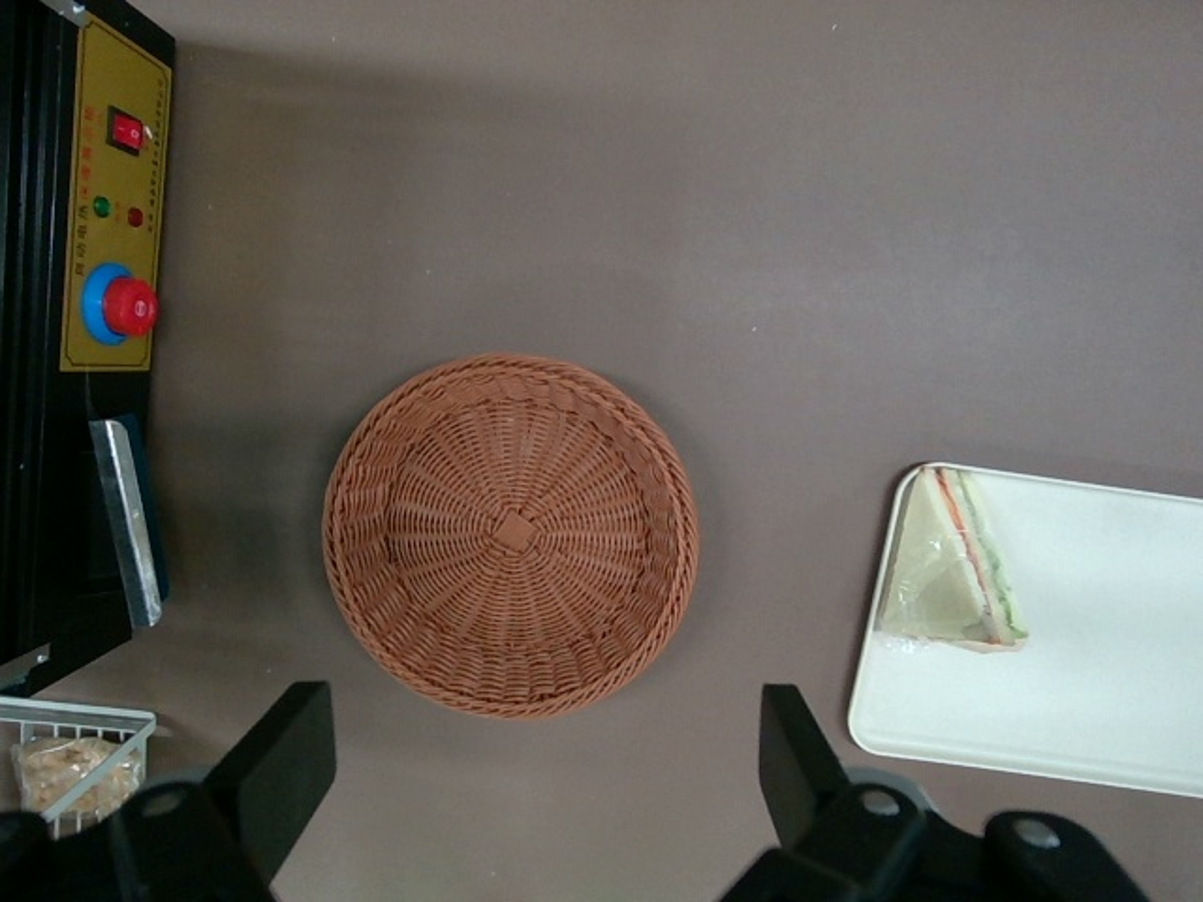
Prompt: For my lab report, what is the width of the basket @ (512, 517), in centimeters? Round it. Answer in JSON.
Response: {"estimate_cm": 29}

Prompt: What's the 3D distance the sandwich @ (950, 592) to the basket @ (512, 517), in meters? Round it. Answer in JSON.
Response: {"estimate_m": 0.38}

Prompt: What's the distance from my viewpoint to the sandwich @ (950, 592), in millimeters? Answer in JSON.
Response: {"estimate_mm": 621}

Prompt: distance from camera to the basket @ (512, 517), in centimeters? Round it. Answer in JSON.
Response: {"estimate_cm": 61}

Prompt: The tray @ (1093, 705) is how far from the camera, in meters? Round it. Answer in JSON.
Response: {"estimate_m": 0.64}

